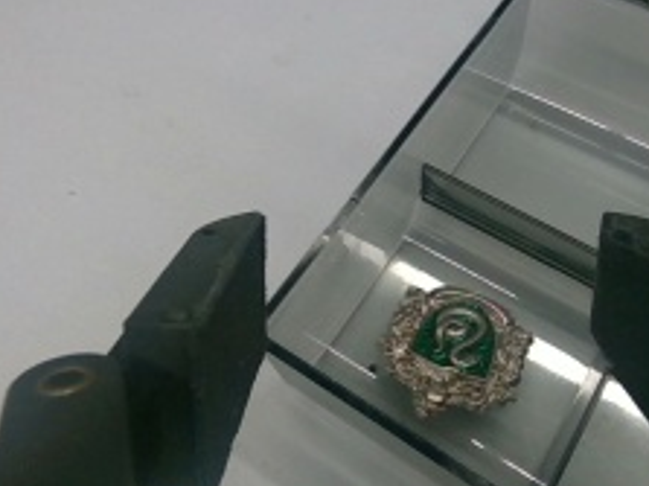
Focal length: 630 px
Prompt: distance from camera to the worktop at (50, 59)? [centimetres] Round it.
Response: ~23 cm

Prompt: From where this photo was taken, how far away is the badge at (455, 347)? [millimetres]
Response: ~149 mm

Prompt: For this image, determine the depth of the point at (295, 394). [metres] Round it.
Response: ~0.16 m

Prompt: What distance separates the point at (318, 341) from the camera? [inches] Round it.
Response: ~6 in

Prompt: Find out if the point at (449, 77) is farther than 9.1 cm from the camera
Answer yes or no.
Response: yes

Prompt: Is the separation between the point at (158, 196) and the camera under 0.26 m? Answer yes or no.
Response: yes

